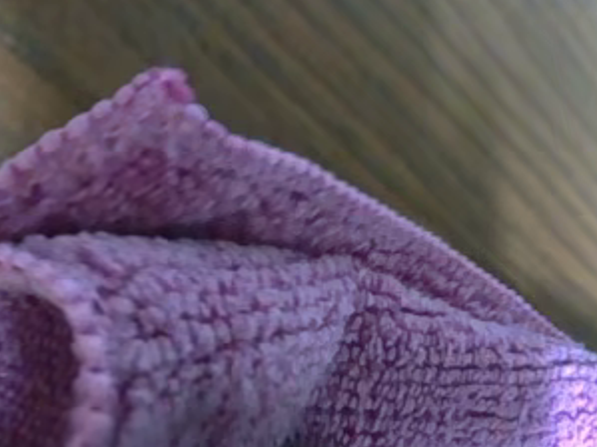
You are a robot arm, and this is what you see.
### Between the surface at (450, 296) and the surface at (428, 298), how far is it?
Around 0.006 m.

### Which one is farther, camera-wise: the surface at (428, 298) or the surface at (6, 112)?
Looks like the surface at (428, 298).

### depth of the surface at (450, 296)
Estimated at 0.104 m.

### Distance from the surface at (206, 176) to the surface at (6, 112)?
Best guess: 0.026 m.

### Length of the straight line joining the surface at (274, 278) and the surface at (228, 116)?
Around 0.028 m.

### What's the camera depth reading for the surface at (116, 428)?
0.061 m.

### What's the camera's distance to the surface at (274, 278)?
Approximately 0.080 m.

